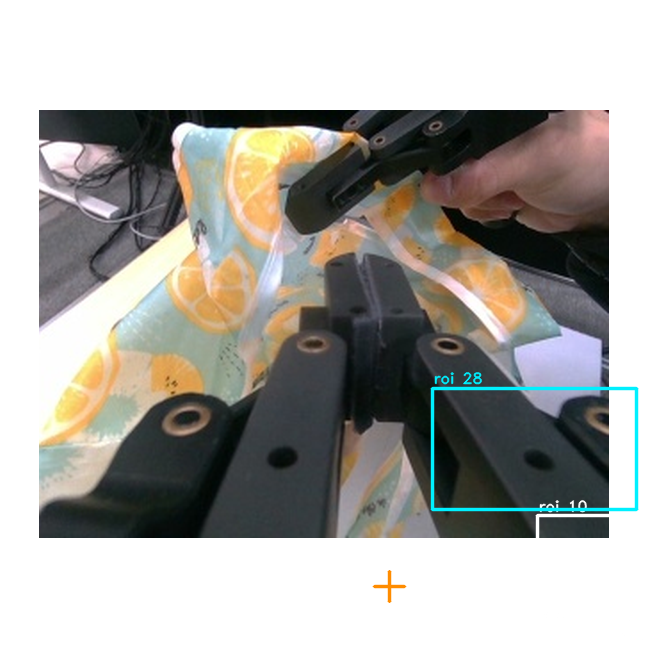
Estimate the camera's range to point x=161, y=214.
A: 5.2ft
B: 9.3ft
A
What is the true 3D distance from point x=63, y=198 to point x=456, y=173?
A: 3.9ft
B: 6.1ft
B
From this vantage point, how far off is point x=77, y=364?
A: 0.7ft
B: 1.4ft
B
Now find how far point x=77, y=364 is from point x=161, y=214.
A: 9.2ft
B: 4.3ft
B
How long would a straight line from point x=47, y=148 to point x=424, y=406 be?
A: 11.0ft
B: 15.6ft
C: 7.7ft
C
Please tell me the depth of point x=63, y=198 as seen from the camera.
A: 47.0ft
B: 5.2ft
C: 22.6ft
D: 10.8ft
B
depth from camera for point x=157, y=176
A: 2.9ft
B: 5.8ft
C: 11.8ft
B
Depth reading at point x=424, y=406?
0.3ft.
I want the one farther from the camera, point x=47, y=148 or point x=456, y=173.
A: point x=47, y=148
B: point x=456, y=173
A
